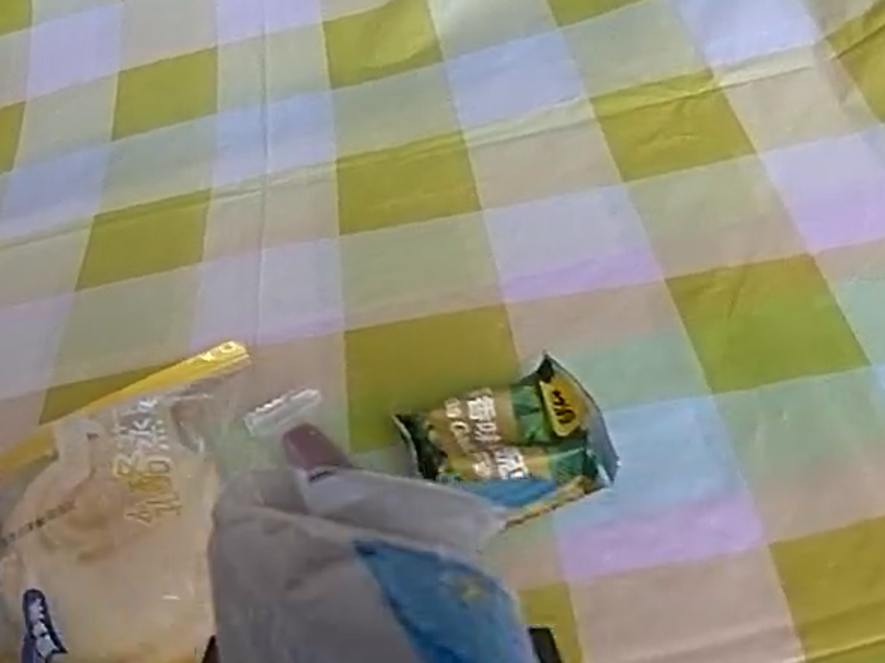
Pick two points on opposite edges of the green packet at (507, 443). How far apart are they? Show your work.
Actual size: about 3.8 cm
Opposite edges: (486, 389), (535, 513)
Apparent size = sqrt((535 - 486)^2 + (513 - 389)^2) = 133 px
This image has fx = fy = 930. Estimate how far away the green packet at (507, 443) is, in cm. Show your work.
Distance from the camera = focal length * actual size / apparent size = 930 * 3.8 / 133 = 26.6 cm
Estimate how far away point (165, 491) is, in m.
0.24
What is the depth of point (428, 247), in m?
0.34
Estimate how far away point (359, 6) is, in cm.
44.7
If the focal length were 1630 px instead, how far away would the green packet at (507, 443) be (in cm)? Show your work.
Distance from the camera = focal length * actual size / apparent size = 1630 * 3.8 / 133 = 46.6 cm
